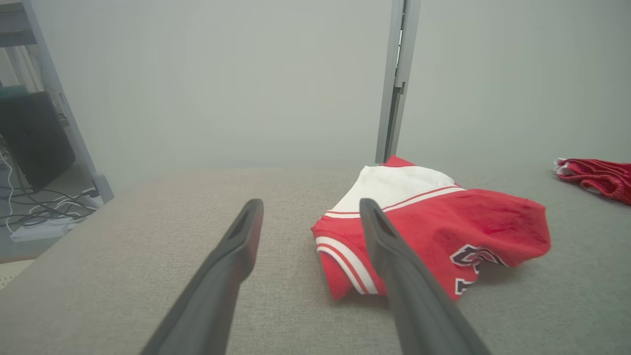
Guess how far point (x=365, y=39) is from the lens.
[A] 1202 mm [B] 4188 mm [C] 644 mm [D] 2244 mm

[C]

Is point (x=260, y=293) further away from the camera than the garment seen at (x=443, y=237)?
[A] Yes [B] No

[A]

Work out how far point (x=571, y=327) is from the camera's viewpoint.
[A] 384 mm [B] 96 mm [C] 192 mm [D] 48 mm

[C]

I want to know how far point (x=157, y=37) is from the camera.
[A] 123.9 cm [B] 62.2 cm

[B]

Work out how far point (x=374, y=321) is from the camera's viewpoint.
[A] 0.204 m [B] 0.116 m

[A]

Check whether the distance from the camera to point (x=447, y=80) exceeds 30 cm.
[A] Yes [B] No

[A]

